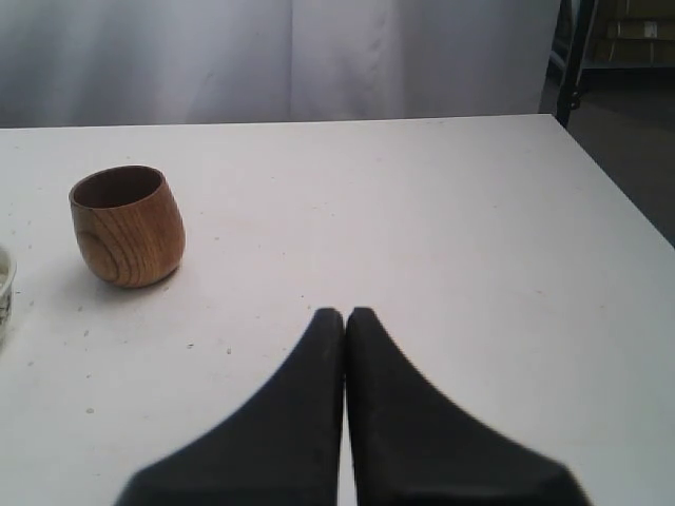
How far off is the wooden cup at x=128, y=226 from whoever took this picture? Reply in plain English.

Looking through the camera, the wooden cup at x=128, y=226 is about 15.0 inches away.

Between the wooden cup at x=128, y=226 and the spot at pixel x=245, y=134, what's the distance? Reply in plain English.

A straight line from the wooden cup at x=128, y=226 to the spot at pixel x=245, y=134 would be 12.3 inches long.

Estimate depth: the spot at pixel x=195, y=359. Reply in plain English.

The camera depth at the spot at pixel x=195, y=359 is 14.2 inches.

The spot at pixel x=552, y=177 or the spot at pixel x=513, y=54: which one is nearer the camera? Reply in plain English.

Looking at the spot at pixel x=552, y=177 and the spot at pixel x=513, y=54, what sits nearer the lens is the spot at pixel x=552, y=177.

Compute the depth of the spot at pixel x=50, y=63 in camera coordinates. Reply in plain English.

In this image, the depth of the spot at pixel x=50, y=63 is roughly 31.9 inches.

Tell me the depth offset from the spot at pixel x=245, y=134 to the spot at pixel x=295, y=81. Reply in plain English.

The depth of the spot at pixel x=295, y=81 exceeds that of the spot at pixel x=245, y=134 by 8.0 inches.

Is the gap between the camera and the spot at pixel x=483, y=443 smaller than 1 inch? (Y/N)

N.

